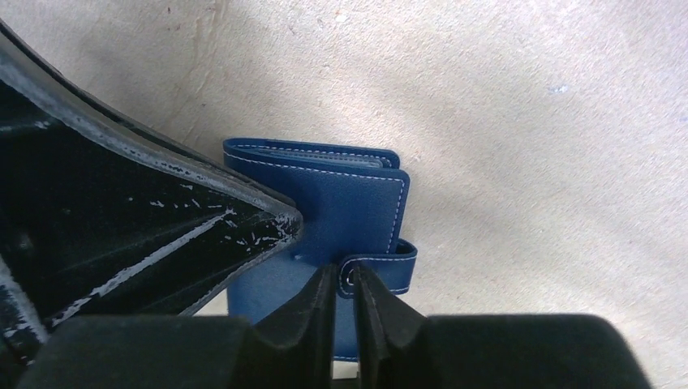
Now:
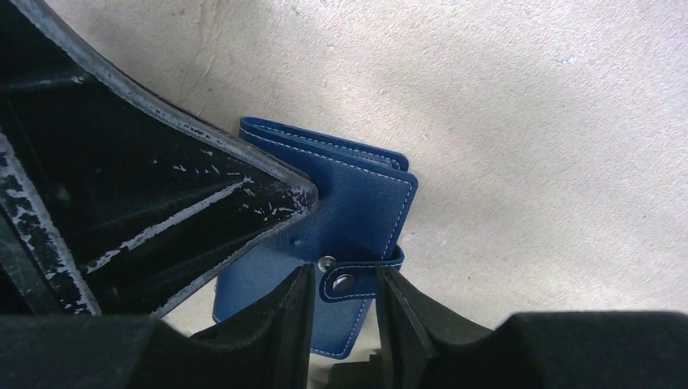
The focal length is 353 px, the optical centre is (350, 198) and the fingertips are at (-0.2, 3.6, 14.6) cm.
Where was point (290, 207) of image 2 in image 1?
[273, 236]
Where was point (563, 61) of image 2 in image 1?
[555, 90]
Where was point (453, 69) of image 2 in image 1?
[448, 93]
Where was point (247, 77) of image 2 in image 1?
[241, 94]
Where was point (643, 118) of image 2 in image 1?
[631, 147]
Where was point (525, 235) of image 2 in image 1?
[514, 257]
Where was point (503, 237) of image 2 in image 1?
[492, 259]
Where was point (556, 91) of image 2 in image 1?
[548, 119]
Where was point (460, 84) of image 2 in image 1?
[454, 108]
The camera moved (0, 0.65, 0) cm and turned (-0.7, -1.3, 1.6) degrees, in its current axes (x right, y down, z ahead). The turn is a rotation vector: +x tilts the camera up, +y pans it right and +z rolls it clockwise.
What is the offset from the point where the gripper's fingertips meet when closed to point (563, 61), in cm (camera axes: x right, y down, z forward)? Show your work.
In image 1: (555, 90)
Lens distortion: small
With the camera's turn undone = (555, 90) rotated by (0.7, 1.3, -1.6) degrees = (563, 78)
Parallax in y = 78 - 61 = 17 px
Pixels from centre = 78 - 198 = -120 px
Depth = (focal length × move down - pixels from centre × move ahead) / parallax = (353 × 0.65 - (-120) × 0) / 17 = (229.45 - 0) / 17 = 229.45 / 17 = 13.5 cm
Right of the camera ≈ 8.3 cm
Down from the camera ≈ -5.3 cm
Offset = (right, down, depth) - fingertips = (8.3, -5.3, 13.5) - (-0.2, 3.6, 14.6) = (8.5, -8.9, -1.1) cm
Between the fingers? no
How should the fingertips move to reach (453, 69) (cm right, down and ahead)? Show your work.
In image 1: (448, 93)
Lens distortion: small
With the camera's turn undone = (448, 93) rotated by (0.7, 1.3, -1.6) degrees = (454, 85)
Parallax in y = 85 - 69 = 16 px
Pixels from centre = 85 - 198 = -113 px
Depth = (focal length × move down - pixels from centre × move ahead) / parallax = (353 × 0.65 - (-113) × 0) / 16 = (229.45 - 0) / 16 = 229.45 / 16 = 14.3 cm
Right of the camera = (x - centre x) × depth / focal length = (453 - 350) × 14.3 / 353 = 4.2 cm
Down from the camera = (y - centre y) × depth / focal length = (69 - 198) × 14.3 / 353 = -5.2 cm
Offset = (right, down, depth) - fingertips = (4.2, -5.2, 14.3) - (-0.2, 3.6, 14.6) = (4.4, -8.8, -0.3) cm
Between the fingers? no
